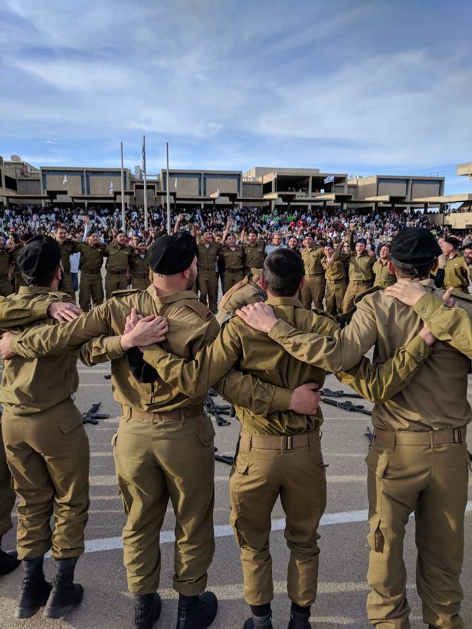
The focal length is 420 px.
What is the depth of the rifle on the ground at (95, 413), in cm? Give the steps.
Opposite edges: (84, 424), (106, 413)
True size ≈ 27.8 cm
Size in the image = sqrt((106 - 84)^2 + (424 - 413)^2) = 25 px
Distance from the camera = focal length * true size / size in the image = 420 * 27.8 / 25 = 467.0 cm
